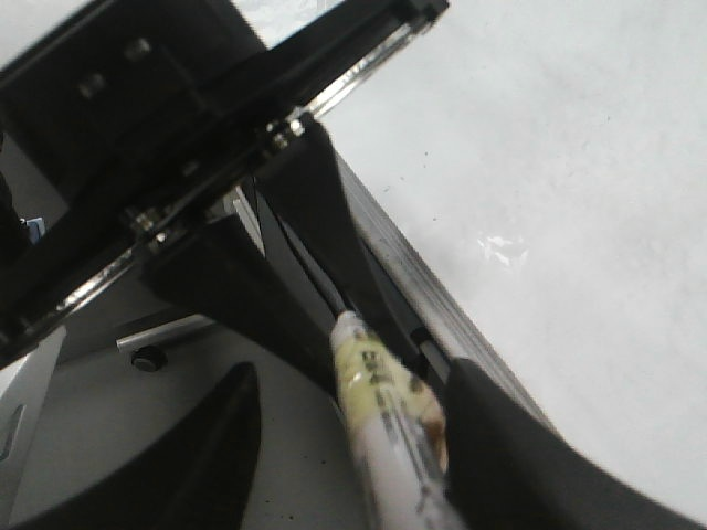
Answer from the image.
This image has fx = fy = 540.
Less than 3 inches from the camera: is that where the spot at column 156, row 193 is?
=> No
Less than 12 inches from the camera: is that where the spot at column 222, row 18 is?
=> Yes
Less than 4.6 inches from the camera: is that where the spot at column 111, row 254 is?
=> No
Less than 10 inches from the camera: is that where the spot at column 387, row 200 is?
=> No
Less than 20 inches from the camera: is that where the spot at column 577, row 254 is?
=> Yes
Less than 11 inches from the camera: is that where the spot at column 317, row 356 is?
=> Yes
